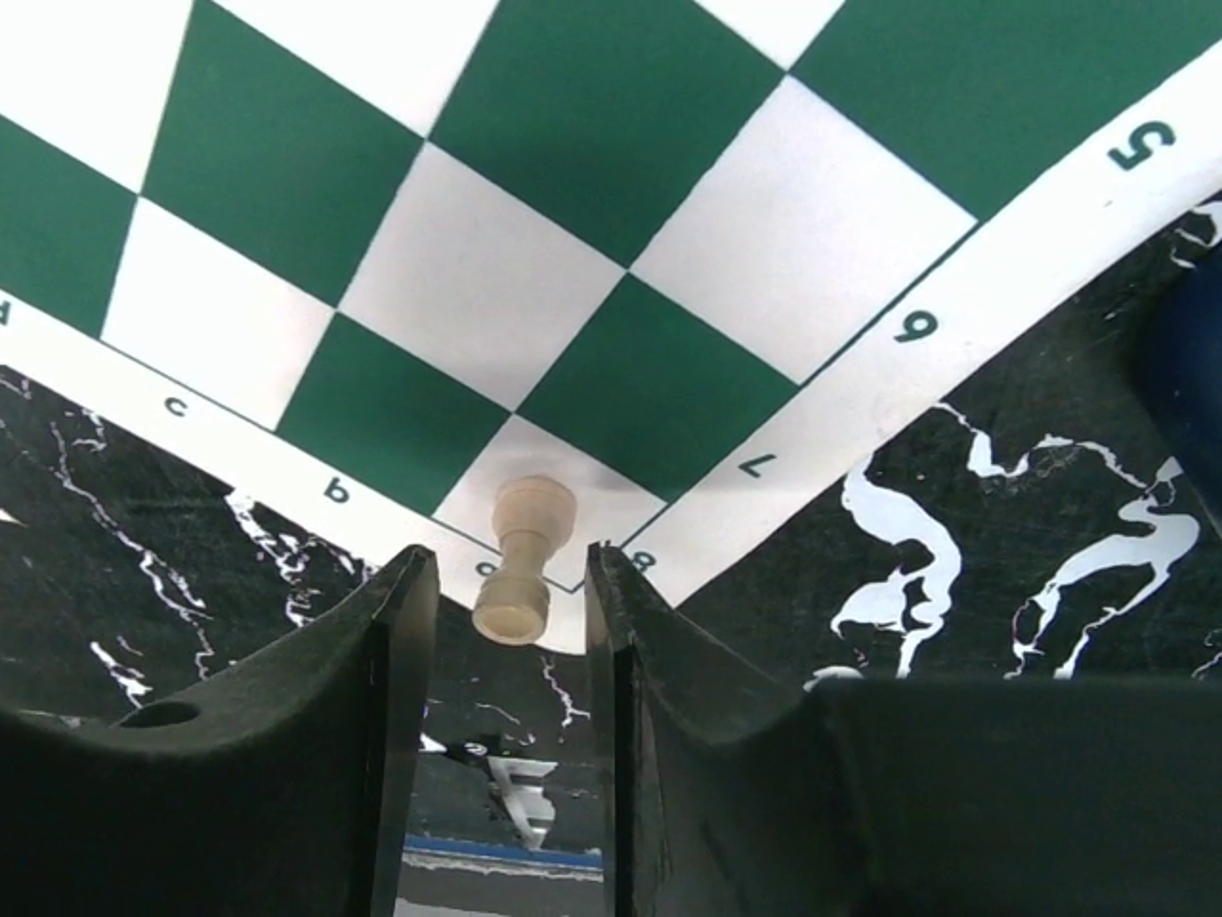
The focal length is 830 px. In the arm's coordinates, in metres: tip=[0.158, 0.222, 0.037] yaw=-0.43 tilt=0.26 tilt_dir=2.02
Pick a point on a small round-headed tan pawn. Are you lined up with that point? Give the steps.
Small round-headed tan pawn: pixel (533, 516)
Where the gripper would land: (505, 564)
Gap right in the picture ≈ 0.002 m
Gap up in the picture ≈ -0.001 m
Picture right, in the arm's axes = (cos(yaw), sin(yaw)) = (cos(-0.43), sin(-0.43)) = (0.909, -0.417)
Picture up, in the arm's axes = (-sin(yaw), cos(yaw)) = (0.417, 0.909)
Move = gap right * picture right + gap up * picture up = 0.002 * (0.909, -0.417) + (-0.001) * (0.417, 0.909) = (0.001, -0.002) m
New position = tip + move = (0.158, 0.222) + (0.001, -0.002) = (0.159, 0.220) m
Length of the move = sqrt(0.001^2 + (-0.002)^2) = 0.002 m
Lined up (within 0.02 m)? 0.002 < 0.02, so yes
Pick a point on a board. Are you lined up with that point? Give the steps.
Board: pixel (421, 249)
Where the gripper would land: (505, 564)
Gap right in the picture ≈ -0.019 m
Gap up in the picture ≈ 0.049 m
Picture right, in the arm's axes = (cos(yaw), sin(yaw)) = (cos(-0.43), sin(-0.43)) = (0.909, -0.417)
Picture up, in the arm's axes = (-sin(yaw), cos(yaw)) = (0.417, 0.909)
Move = gap right * picture right + gap up * picture up = -0.019 * (0.909, -0.417) + 0.049 * (0.417, 0.909) = (0.003, 0.052) m
New position = tip + move = (0.158, 0.222) + (0.003, 0.052) = (0.161, 0.274) m
Length of the move = sqrt(0.003^2 + 0.052^2) = 0.052 m
Lined up (within 0.02 m)? 0.052 >= 0.02, so no
